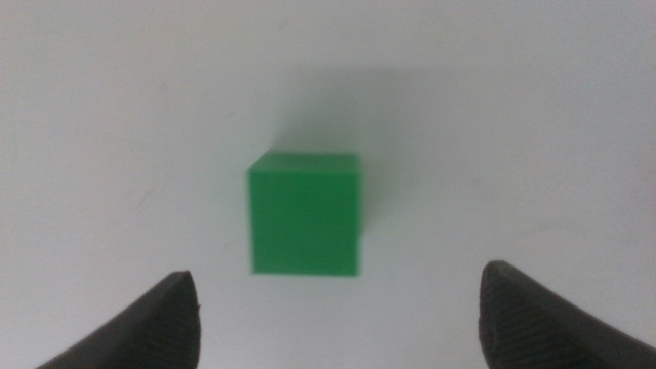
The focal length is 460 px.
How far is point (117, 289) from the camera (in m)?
0.270
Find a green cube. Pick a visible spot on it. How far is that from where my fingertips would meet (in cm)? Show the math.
Where the fingertips would meet: pixel (343, 305), depth ≈ 11.9 cm
Green cube: pixel (305, 214), depth ≈ 20.3 cm
Ahead = object depth − fingertip depth = 20.3 − 11.9 = 8.4 cm
Right of the fingertips ≈ -1.3 cm
Down from the fingertips ≈ -1.8 cm
Straight-line distance = √(ahead² + right² + down²) = √(8.4² + (-1.3)² + (-1.8)²) = 8.7 cm
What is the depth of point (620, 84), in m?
0.231
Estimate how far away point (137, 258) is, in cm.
26.5
